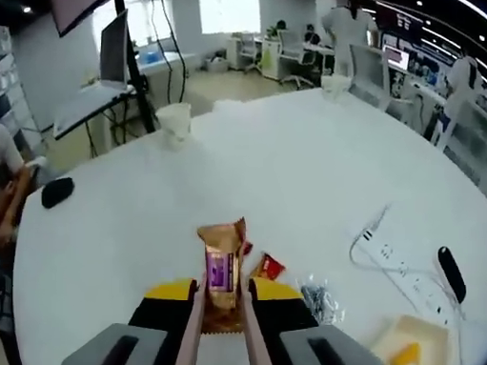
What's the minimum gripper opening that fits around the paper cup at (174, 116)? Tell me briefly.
Around 2.4 inches across.
